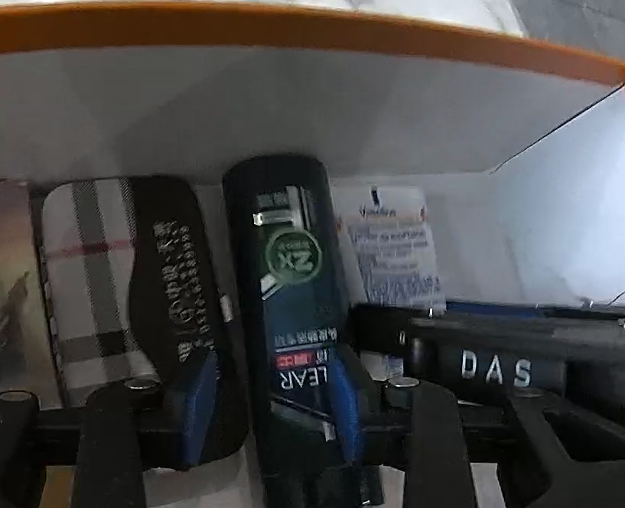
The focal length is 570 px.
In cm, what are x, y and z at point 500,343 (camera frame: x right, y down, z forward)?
(4.7, 2.3, 13.7)

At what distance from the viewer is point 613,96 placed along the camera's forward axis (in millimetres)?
226

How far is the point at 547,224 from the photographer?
0.27m

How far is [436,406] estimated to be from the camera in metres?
0.10

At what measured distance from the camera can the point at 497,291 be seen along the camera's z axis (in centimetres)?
28.5

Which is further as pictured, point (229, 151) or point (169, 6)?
point (229, 151)

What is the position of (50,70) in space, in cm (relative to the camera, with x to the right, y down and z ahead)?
(-6.4, -4.5, 12.5)

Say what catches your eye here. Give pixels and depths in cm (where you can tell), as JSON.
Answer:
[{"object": "dark CLEAR bottle", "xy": [291, 265]}, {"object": "plaid-and-black case", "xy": [121, 279], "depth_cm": 18.7}, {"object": "orange-rimmed box", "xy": [161, 16], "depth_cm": 11.9}]

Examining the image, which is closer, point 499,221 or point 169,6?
point 169,6

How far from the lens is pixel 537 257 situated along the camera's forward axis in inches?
11.08

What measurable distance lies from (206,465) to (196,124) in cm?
12.3

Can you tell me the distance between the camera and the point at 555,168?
263 mm

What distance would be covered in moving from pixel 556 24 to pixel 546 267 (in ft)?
3.75

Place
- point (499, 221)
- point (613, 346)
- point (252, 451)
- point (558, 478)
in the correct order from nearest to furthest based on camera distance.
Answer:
point (558, 478)
point (613, 346)
point (252, 451)
point (499, 221)

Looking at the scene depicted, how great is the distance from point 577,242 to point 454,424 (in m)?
0.20

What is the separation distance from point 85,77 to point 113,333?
0.286ft

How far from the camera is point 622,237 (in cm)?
23.4

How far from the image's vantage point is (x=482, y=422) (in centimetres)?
9.6
